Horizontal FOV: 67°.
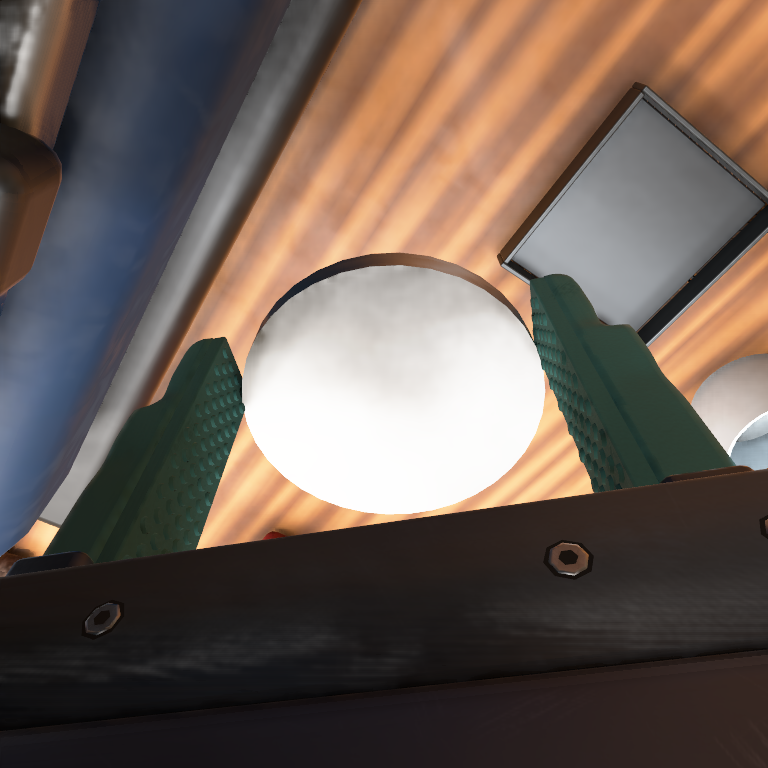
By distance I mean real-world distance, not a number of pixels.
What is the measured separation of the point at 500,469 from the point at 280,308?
77mm

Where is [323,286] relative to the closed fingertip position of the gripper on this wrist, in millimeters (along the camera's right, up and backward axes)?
(-13, 12, 17)

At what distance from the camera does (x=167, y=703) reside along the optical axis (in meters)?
0.054

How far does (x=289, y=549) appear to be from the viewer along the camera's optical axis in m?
0.067

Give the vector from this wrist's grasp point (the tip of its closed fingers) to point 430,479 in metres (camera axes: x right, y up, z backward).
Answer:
(0.014, -0.039, -0.016)

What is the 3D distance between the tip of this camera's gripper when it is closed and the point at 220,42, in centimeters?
9.9

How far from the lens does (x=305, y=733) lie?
4.8 centimetres

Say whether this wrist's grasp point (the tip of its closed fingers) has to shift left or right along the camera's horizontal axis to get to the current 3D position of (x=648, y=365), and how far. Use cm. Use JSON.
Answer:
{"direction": "right", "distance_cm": 4.8}

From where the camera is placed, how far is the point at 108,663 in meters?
0.059

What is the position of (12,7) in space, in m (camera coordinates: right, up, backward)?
(-0.082, 0.083, -0.128)

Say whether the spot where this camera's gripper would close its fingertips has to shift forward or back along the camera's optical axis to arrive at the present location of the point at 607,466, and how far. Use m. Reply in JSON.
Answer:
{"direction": "back", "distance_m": 0.060}

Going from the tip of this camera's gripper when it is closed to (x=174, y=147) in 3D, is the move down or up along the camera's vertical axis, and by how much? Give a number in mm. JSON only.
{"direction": "up", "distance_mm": 63}

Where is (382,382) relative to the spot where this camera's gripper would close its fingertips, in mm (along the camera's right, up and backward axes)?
(0, -11, 2)

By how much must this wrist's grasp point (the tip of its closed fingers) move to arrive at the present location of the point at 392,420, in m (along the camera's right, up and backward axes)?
(0.003, -0.021, -0.004)

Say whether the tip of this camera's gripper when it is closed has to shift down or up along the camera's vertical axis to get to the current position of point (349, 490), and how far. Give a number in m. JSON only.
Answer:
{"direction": "down", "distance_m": 0.043}

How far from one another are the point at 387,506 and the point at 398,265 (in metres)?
0.077

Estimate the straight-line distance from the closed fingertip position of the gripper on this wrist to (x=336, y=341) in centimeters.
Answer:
1.4

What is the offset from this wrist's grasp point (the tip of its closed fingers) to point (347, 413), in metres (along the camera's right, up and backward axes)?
(-0.009, -0.019, -0.003)

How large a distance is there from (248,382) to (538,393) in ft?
0.248

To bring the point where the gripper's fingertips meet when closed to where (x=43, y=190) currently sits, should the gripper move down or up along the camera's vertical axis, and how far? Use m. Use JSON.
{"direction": "up", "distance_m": 0.037}
